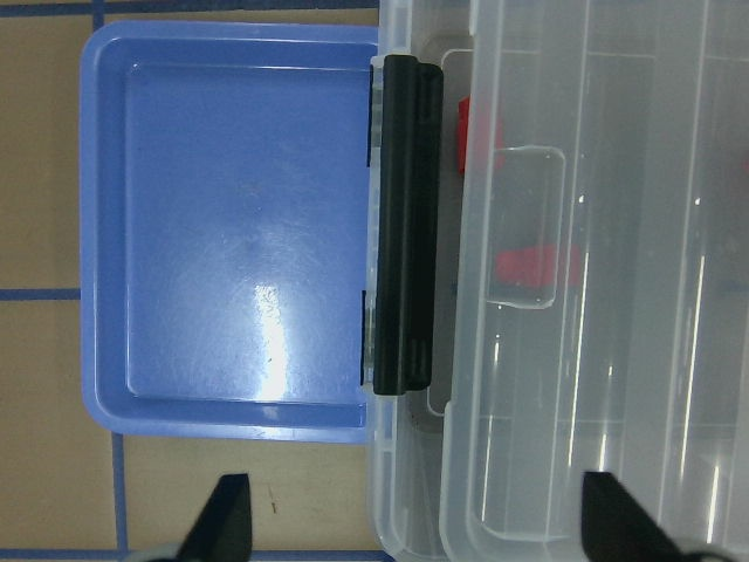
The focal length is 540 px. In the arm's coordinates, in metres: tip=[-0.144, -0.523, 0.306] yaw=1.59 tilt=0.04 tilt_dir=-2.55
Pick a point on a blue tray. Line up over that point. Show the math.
Blue tray: at (225, 180)
Spot straight below the gripper: (406, 373)
Gap right in the picture ≈ -0.146 m
Gap up in the picture ≈ 0.123 m
Picture right, in the arm's axes = (cos(yaw), sin(yaw)) = (cos(1.59), sin(1.59)) = (-0.019, 1.000)
Picture up, in the arm's axes = (-sin(yaw), cos(yaw)) = (-1.000, -0.019)
Move = gap right × picture right + gap up × picture up = -0.146 × (-0.019, 1.000) + 0.123 × (-1.000, -0.019) = (-0.120, -0.148) m
Target = tip + move = (-0.144, -0.523) + (-0.120, -0.148) = (-0.264, -0.671) m
Length of the move = √((-0.120)² + (-0.148)²) = 0.191 m
Lined up before the move (within 0.02 m)? 0.191 ≥ 0.02, so no
